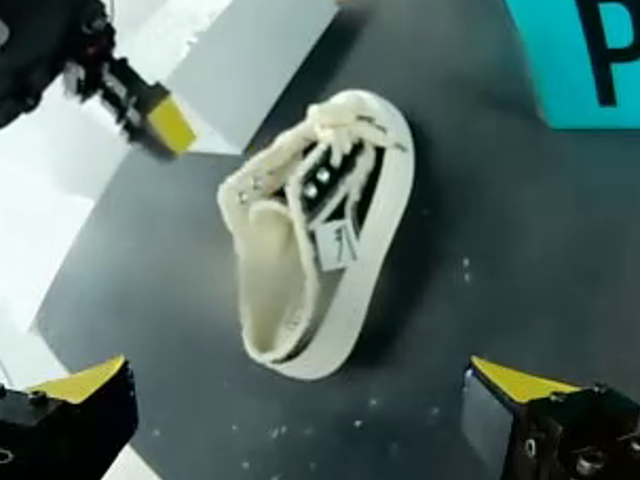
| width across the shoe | 13.9 centimeters |
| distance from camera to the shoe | 30.4 centimeters |
